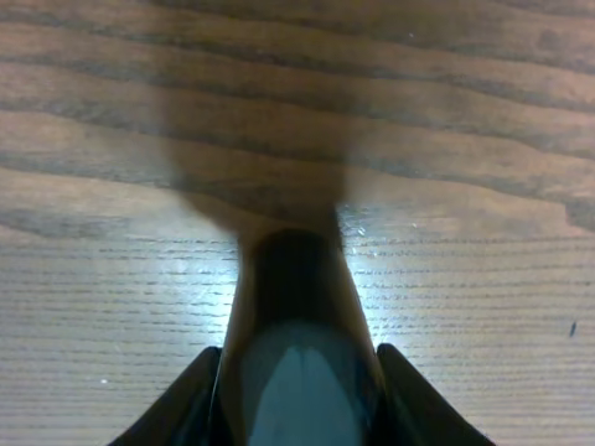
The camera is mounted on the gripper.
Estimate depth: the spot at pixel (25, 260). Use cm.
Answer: Around 12 cm.
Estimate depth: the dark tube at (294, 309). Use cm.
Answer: Around 8 cm.
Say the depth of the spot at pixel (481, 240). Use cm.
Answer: Around 13 cm.
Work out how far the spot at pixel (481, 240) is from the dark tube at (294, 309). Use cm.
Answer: Around 8 cm.
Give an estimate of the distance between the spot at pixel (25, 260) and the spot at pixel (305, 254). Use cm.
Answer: Around 9 cm.
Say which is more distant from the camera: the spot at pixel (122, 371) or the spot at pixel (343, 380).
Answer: The spot at pixel (122, 371).
